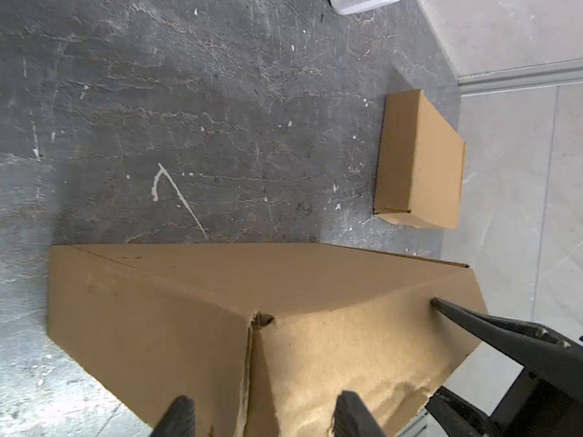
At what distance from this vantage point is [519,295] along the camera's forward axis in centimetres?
81.8

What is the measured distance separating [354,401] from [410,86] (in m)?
0.603

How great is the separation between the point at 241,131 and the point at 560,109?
2.664 ft

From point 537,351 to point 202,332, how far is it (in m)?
0.164

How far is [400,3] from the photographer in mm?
544

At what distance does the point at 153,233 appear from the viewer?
0.804ft

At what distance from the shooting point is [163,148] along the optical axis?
0.246 meters

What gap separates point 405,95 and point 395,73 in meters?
0.061

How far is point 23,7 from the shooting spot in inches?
6.80

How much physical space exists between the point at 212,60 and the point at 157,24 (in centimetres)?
5.0

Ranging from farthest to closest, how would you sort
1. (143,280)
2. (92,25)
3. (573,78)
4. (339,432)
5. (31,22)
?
(573,78)
(92,25)
(31,22)
(143,280)
(339,432)

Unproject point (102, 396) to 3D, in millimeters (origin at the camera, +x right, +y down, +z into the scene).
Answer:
(-126, 110, 225)

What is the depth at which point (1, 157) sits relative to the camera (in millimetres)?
171

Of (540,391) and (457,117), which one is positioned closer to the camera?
(540,391)

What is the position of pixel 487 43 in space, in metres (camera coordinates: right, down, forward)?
(0.398, -0.336, 0.755)

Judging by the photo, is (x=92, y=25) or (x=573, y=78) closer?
(x=92, y=25)

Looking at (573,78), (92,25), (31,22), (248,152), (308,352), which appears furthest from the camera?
(573,78)

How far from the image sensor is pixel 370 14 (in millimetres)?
472

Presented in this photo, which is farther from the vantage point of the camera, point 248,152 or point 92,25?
point 248,152

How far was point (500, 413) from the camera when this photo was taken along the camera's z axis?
8.96 inches

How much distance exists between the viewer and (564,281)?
775 millimetres

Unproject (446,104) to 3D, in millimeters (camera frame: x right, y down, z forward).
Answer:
(326, -229, 780)

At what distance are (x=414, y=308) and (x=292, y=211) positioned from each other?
0.203 meters
